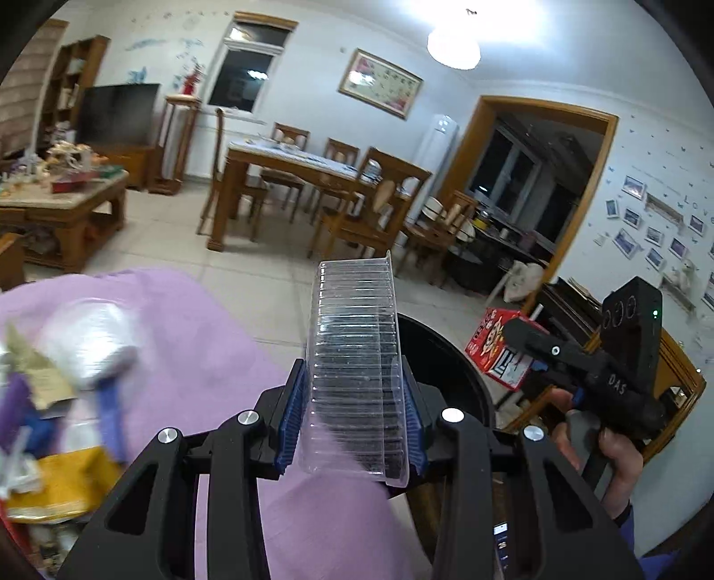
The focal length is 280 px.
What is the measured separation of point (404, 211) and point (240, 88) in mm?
2687

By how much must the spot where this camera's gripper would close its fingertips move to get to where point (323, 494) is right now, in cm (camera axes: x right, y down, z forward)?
(-2.2, 12.1, 4.9)

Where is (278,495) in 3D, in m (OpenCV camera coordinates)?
(-0.056, 0.151, 0.168)

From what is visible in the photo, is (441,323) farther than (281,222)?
No

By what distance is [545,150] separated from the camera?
328.7 cm

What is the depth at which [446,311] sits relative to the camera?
2.451 m

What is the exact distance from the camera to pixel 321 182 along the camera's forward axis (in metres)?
1.722

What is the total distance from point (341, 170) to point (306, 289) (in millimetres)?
888

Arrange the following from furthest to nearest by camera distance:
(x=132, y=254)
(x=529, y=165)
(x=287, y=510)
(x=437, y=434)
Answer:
(x=529, y=165) → (x=132, y=254) → (x=287, y=510) → (x=437, y=434)

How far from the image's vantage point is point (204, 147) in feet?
8.604

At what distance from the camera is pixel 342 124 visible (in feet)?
9.789

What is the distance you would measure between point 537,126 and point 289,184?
3.585 metres

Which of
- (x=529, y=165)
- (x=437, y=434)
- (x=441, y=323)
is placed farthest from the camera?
(x=529, y=165)

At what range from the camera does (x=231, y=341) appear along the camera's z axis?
28.2 cm

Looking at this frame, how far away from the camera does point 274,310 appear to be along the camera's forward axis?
157.3 cm

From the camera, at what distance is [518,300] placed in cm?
238.3

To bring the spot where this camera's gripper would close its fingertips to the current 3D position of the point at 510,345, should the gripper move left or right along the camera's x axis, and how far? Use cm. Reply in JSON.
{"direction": "right", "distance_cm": 9.9}

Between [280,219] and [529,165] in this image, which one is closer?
[280,219]

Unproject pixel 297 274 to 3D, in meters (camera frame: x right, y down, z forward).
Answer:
(-0.405, -0.180, 2.017)

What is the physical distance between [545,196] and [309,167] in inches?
180.24

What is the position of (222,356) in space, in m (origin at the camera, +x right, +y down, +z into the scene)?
(-0.134, 0.060, 0.260)

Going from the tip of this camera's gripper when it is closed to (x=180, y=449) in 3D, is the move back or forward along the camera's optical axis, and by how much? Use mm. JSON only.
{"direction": "back", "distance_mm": 79}

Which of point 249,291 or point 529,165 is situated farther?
point 529,165

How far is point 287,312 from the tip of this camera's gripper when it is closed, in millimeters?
1527

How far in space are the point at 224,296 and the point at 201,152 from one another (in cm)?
235.8

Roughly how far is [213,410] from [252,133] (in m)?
3.496

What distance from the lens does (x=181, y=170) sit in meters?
2.471
